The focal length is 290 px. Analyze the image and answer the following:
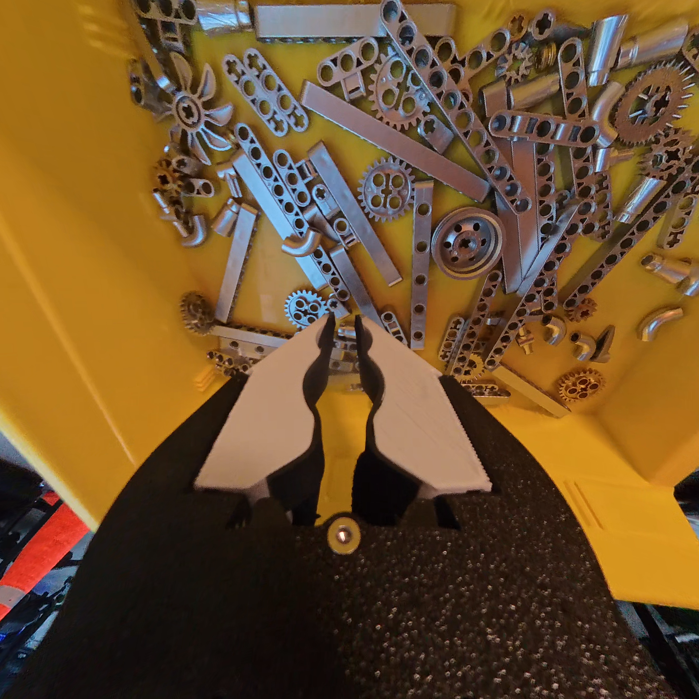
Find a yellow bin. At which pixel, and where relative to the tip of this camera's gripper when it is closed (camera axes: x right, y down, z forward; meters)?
(94, 264), offset (-0.094, -0.017, -0.044)

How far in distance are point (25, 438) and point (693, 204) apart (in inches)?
10.67

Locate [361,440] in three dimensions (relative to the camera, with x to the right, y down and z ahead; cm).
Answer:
(0.7, 5.5, 17.8)

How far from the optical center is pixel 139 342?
0.442 feet

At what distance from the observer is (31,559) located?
1.448 m

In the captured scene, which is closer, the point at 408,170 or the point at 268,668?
the point at 268,668

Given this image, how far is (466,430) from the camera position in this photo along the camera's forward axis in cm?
7.8

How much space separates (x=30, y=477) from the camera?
5.111 feet

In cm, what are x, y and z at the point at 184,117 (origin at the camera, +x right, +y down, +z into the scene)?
(-6.7, -9.4, 11.9)

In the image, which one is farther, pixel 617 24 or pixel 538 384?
pixel 538 384

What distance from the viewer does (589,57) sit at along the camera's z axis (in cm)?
10.2

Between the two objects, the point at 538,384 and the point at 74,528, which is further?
the point at 74,528

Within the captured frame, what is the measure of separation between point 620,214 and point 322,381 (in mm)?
147

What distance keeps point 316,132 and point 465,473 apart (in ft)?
0.456

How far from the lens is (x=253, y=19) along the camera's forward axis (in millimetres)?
106

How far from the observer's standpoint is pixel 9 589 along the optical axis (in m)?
1.366

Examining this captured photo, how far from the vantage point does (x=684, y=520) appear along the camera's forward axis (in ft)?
0.500

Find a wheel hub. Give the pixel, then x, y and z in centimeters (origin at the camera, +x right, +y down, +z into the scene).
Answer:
(467, 242), at (5.5, -5.0, 13.6)

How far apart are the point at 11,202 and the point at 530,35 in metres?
0.172
